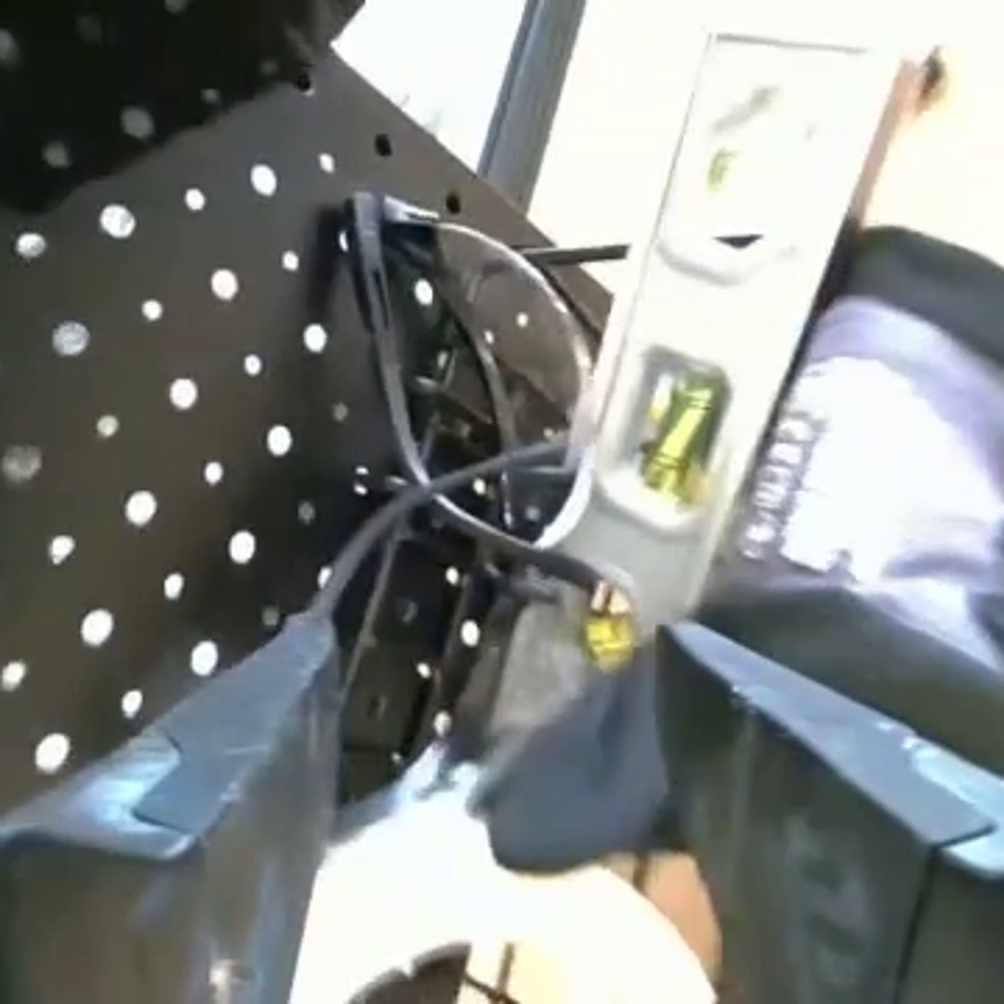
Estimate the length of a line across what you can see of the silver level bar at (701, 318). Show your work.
Physical size ~ 3.9 cm
Endpoints: (620, 291), (795, 350)
Apparent size = sqrt((795 - 620)**2 + (350 - 291)**2) = 185 px
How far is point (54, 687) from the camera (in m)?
0.177
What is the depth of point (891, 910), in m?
0.061
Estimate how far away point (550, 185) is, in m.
0.385
